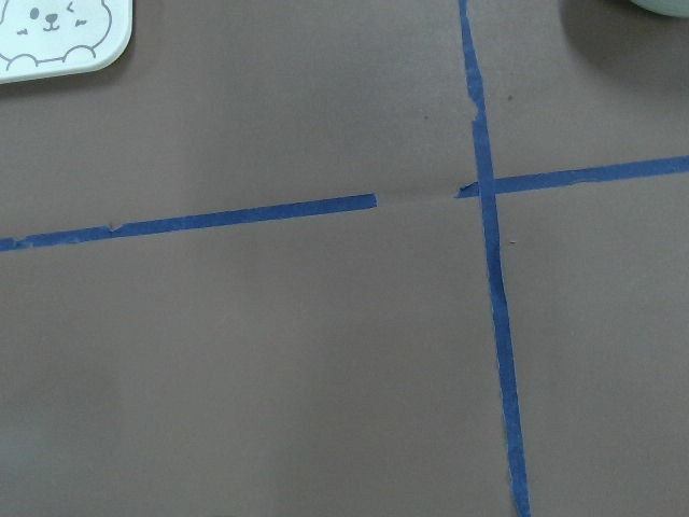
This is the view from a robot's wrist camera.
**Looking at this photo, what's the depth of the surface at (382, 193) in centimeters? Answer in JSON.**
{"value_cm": 33.4}

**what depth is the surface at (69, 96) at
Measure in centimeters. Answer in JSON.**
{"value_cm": 37.9}

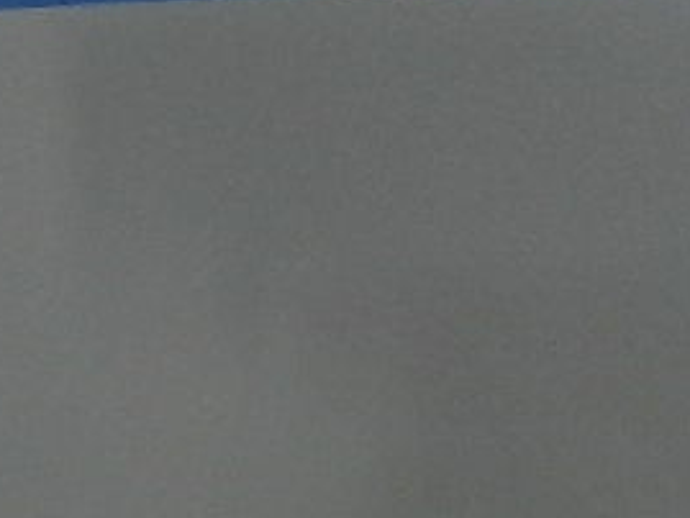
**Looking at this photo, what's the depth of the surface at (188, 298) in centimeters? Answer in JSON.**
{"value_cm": 31.9}

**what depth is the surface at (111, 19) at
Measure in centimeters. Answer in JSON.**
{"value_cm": 32.7}

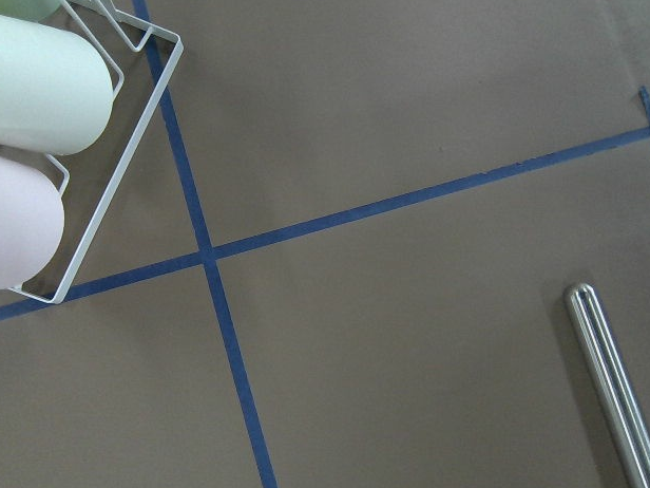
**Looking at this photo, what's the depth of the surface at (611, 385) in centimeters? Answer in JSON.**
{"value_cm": 37.7}

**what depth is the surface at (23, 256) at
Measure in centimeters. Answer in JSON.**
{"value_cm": 26.3}

